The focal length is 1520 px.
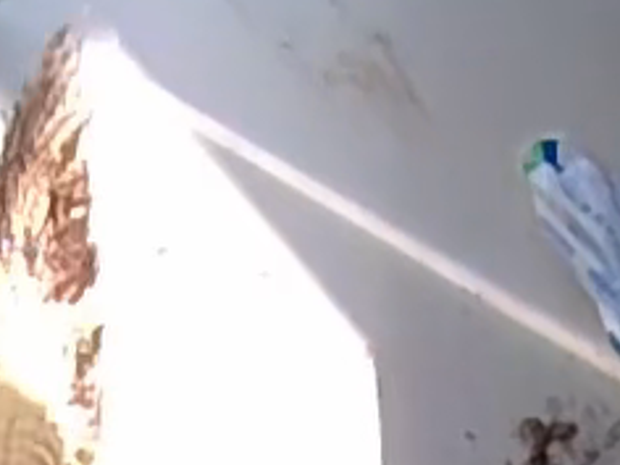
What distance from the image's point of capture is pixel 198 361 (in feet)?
4.070

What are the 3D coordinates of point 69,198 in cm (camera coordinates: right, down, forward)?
(-17.8, -2.5, 112.0)

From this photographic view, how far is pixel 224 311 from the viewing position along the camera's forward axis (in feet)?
4.111

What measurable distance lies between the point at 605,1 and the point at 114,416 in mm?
558

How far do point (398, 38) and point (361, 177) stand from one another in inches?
5.45

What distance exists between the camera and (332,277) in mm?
1266

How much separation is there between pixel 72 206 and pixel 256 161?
22.0 centimetres

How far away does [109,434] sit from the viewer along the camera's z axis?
1.212 m

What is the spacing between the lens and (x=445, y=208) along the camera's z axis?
4.266ft

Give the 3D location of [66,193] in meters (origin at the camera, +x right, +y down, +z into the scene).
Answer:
(-0.180, -0.029, 1.117)

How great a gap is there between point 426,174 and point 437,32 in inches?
5.25

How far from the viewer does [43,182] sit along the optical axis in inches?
41.39

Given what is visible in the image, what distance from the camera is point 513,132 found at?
1.323 m

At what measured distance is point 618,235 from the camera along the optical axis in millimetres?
1266

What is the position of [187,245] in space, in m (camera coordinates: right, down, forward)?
(-0.102, 0.011, 1.271)

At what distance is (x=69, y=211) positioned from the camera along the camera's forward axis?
112.0 centimetres

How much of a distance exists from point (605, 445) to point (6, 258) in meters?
0.575

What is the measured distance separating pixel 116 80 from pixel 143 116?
38mm
